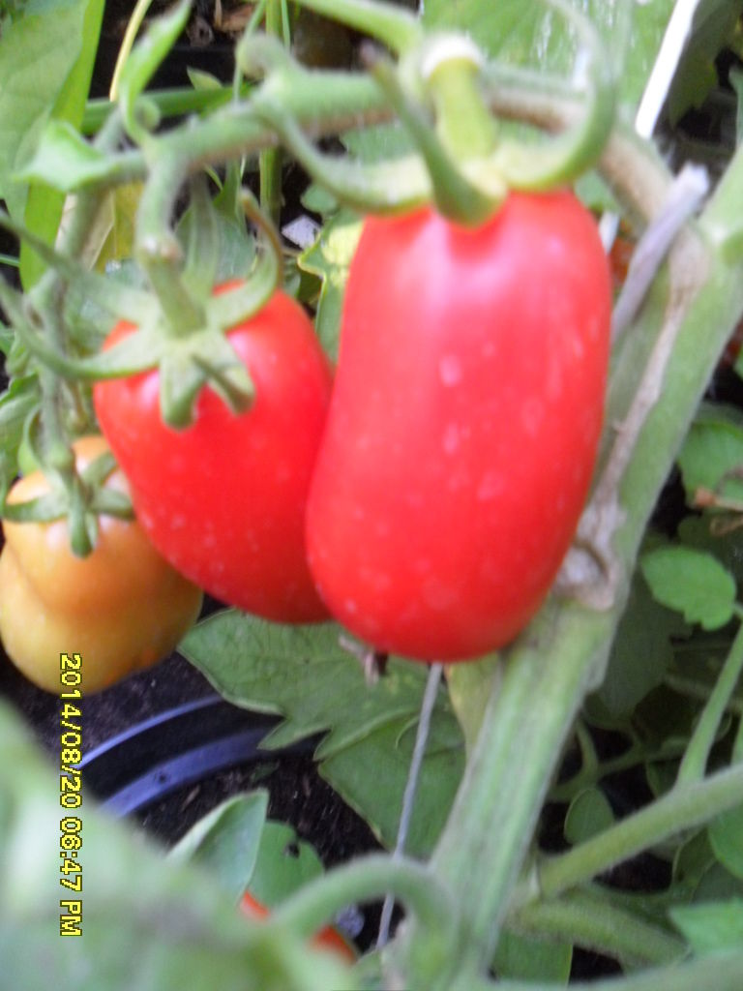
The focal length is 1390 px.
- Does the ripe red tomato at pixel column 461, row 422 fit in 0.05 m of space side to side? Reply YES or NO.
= YES.
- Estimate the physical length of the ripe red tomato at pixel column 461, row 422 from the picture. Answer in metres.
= 0.065
